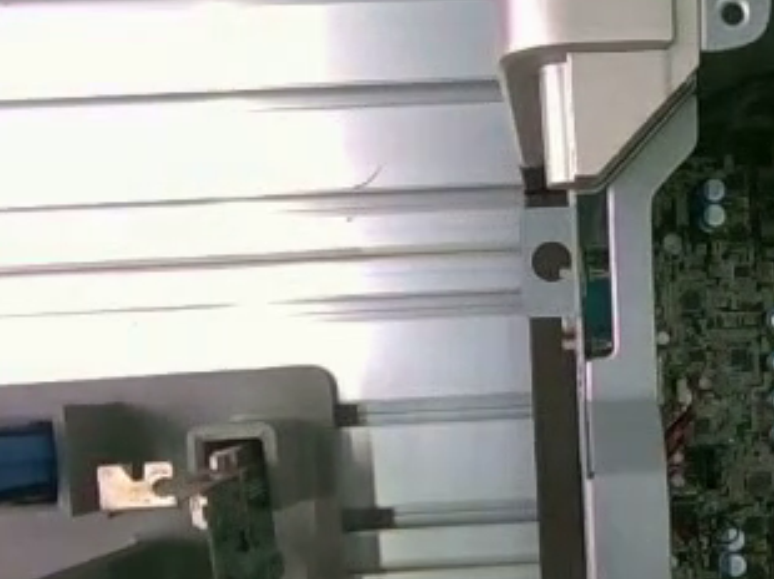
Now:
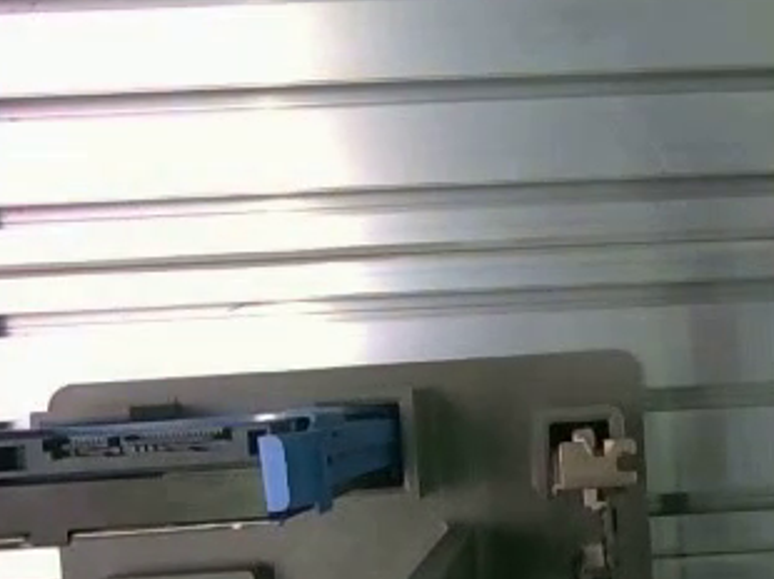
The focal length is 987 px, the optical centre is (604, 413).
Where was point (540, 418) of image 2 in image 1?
[192, 436]
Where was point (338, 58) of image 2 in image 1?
[30, 74]
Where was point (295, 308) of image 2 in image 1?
out of view
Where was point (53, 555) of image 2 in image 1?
out of view
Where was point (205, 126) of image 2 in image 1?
out of view
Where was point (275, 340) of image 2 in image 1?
out of view
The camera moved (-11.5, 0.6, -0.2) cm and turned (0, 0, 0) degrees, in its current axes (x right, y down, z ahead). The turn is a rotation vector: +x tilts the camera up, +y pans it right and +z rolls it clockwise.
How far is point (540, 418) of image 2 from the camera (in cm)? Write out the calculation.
In image 1: (192, 436)
Lens distortion: small
With the camera's turn undone = (192, 436) rotated by (0, 0, 0) degrees = (192, 436)
Shift in x = 192 − 540 = -348 px
Pixels from centre = 192 − 604 = -412 px
Depth = (focal length × move right − pixels from centre × move ahead) / shift = (987 × (-11.5) − (-412) × (-0.2)) / (-348) = (-11350.5 − 82.4) / (-348) = -11432.9 / (-348) = 32.9 cm
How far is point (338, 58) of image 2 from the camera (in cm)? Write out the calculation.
In image 1: (30, 74)
Lens distortion: too large to triangulate
Depth ≈ 36.5 cm
